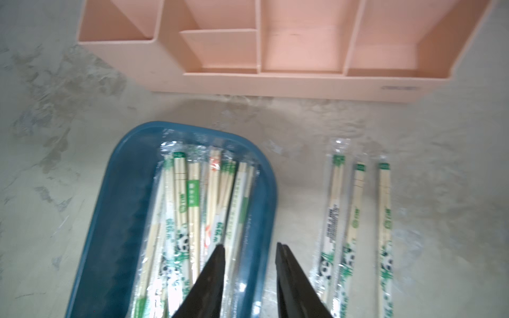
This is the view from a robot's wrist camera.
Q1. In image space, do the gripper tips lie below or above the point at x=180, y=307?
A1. The gripper tips appear above the point at x=180, y=307 in the frame.

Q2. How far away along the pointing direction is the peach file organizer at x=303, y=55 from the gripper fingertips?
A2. Something like 15.4 centimeters.

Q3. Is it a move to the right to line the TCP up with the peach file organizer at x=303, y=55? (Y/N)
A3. Y

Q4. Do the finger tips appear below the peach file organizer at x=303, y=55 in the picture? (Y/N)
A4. Y.

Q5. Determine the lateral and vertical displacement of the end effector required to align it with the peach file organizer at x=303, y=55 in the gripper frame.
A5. Shift 5.4 centimeters right and 9.4 centimeters up.

